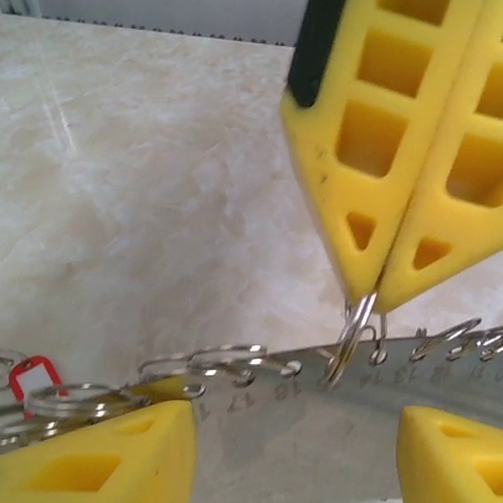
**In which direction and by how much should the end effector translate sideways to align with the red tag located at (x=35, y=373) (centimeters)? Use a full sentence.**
Seen from the wrist camera, the red tag located at (x=35, y=373) is offset from the fingertips by 14.0 centimeters left.

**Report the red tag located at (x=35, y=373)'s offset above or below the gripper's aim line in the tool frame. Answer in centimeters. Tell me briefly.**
Move the gripper 10.1 centimeters down.

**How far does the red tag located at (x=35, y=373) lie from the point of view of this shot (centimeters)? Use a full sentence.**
Along the camera's viewing axis, the red tag located at (x=35, y=373) is 25.9 centimeters out.

